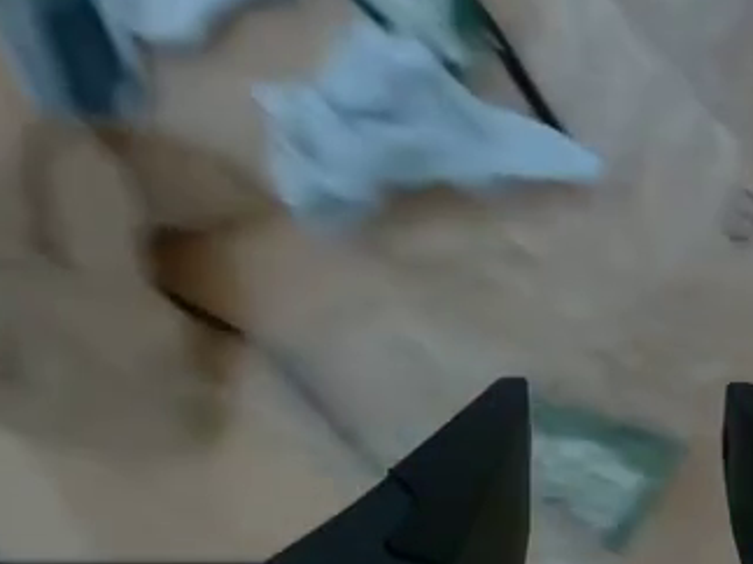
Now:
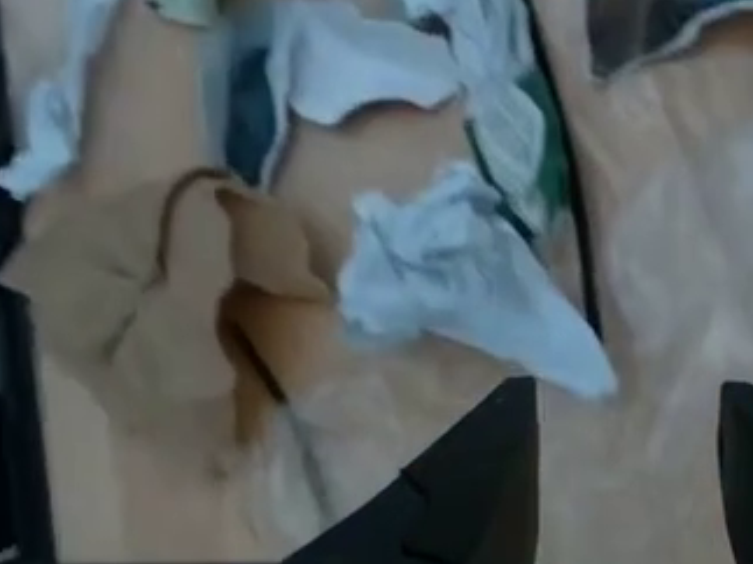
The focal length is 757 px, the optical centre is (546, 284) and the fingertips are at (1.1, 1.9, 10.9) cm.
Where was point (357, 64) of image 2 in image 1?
out of view
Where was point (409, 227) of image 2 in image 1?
[325, 103]
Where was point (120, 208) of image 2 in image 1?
out of view
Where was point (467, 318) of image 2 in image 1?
[423, 162]
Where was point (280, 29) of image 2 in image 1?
out of view
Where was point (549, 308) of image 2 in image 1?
[505, 127]
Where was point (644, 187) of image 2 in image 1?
out of view
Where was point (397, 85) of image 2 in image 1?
out of view
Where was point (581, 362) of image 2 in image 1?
[557, 159]
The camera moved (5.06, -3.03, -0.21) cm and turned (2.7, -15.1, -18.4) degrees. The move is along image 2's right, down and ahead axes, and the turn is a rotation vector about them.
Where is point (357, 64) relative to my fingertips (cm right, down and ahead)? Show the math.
Match in image 1: out of view, so can't triangulate
Depth ≈ 23.2 cm
Right of the camera = (x − centre x) × depth / focal length = (357 − 546) × 23.2 / 757 = -5.8 cm
Down from the camera = (y − centre y) × depth / focal length = (64 − 284) × 23.2 / 757 = -6.7 cm
Offset = (right, down, depth) − fingertips = (-5.8, -6.7, 23.2) − (1.1, 1.9, 10.9) = (-6.9, -8.6, 12.3) cm
If I closed now, would that point be between the fingertips? no
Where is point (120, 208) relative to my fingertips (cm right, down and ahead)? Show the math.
Match in image 1: out of view, so can't triangulate
Depth ≈ 25.3 cm
Right of the camera ≈ -14.4 cm
Down from the camera ≈ -2.6 cm
Offset = (right, down, depth) − fingertips = (-14.4, -2.6, 25.3) − (1.1, 1.9, 10.9) = (-15.5, -4.5, 14.4) cm
If I closed now, would that point be between the fingertips? no
